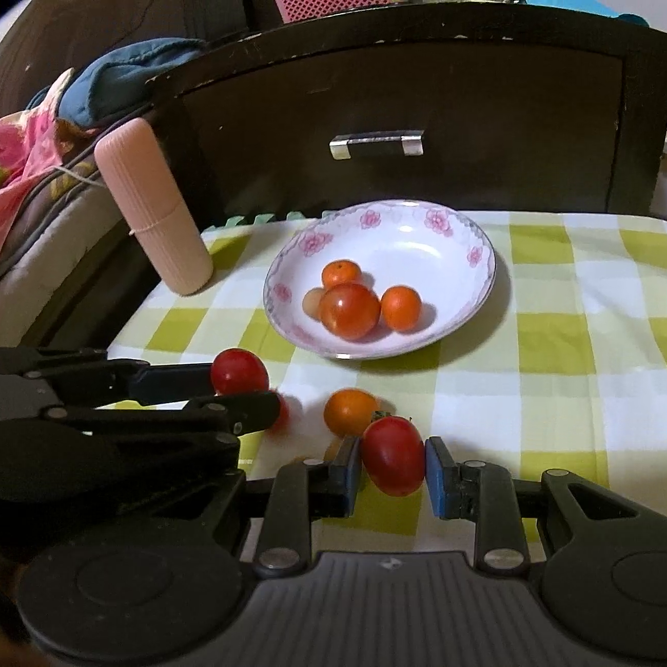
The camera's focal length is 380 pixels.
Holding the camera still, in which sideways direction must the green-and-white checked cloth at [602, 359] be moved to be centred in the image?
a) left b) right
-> a
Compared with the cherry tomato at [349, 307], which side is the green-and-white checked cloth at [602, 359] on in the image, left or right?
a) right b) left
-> a
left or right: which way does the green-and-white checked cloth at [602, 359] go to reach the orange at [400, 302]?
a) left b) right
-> a
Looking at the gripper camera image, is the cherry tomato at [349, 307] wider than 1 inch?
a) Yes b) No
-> a
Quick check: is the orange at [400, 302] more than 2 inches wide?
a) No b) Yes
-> a
